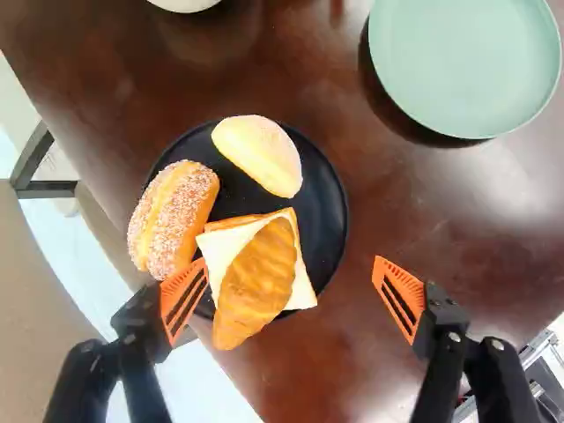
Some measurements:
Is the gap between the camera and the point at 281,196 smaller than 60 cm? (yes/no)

Yes

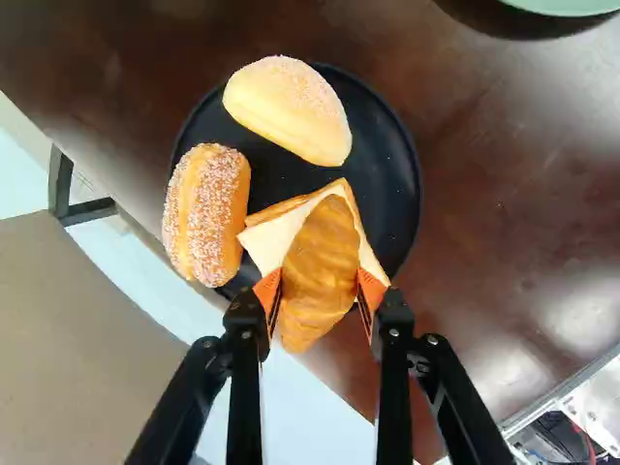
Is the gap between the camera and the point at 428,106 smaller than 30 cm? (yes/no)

Yes

